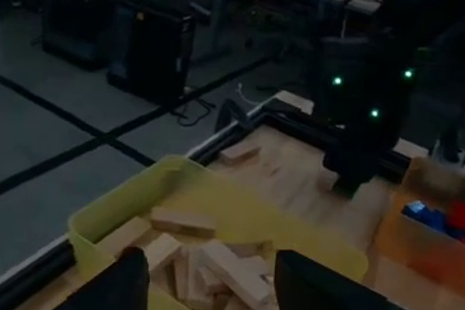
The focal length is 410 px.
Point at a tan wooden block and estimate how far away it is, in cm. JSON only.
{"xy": [235, 271], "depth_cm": 38.2}
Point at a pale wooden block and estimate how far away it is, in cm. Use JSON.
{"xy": [193, 223], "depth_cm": 48.7}
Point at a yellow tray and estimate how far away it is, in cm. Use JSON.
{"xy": [175, 184], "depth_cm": 51.9}
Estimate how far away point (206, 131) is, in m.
2.442
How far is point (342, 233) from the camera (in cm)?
54.6
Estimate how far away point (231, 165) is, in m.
0.627
